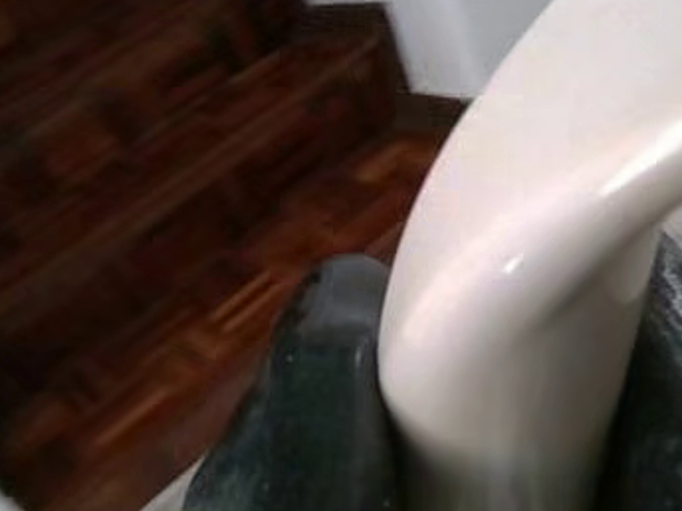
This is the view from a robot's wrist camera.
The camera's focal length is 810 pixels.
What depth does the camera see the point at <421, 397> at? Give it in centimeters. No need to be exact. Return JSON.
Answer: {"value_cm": 6}
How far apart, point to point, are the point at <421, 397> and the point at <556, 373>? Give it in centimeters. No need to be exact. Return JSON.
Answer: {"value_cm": 1}
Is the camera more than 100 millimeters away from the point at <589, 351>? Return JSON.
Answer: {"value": false}
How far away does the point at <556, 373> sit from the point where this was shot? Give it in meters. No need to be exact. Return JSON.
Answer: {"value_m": 0.06}
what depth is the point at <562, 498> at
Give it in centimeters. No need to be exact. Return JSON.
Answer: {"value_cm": 7}
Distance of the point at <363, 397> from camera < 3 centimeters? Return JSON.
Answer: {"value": false}
